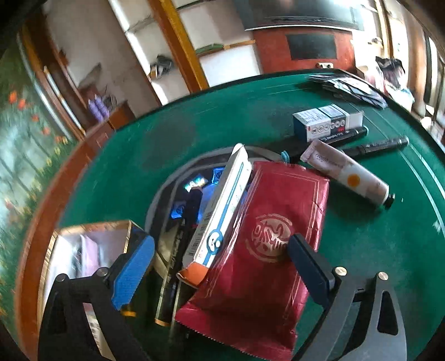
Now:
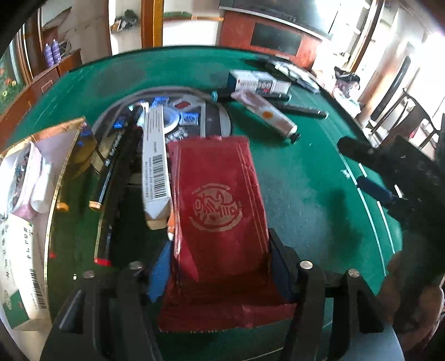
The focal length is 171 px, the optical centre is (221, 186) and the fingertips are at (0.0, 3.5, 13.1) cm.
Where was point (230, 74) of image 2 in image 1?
[294, 117]
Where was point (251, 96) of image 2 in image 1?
[328, 153]
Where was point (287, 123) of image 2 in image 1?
[379, 185]
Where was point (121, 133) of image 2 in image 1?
[181, 227]
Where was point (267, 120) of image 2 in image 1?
[355, 189]
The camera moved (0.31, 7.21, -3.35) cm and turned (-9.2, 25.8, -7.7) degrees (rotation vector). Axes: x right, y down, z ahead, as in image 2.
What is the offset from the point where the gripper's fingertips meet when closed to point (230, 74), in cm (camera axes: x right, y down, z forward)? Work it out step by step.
Same point in image 1: (294, 117)
Lens distortion: too large to triangulate
Estimated depth ≈ 23.2 cm
Right of the camera ≈ 1.4 cm
Down from the camera ≈ -18.2 cm
Offset = (right, down, depth) − fingertips = (1.4, -18.2, 23.2) − (0.0, 3.5, 13.1) = (1.4, -21.7, 10.1) cm
Is that point where the fingertips would close? no
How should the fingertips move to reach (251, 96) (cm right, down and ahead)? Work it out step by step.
Same point in image 1: (328, 153)
Lens distortion: too large to triangulate
Estimated depth ≈ 22.1 cm
Right of the camera ≈ 4.4 cm
Down from the camera ≈ -13.1 cm
Offset = (right, down, depth) − fingertips = (4.4, -13.1, 22.1) − (0.0, 3.5, 13.1) = (4.4, -16.6, 9.0) cm
Is that point where the fingertips would close? no
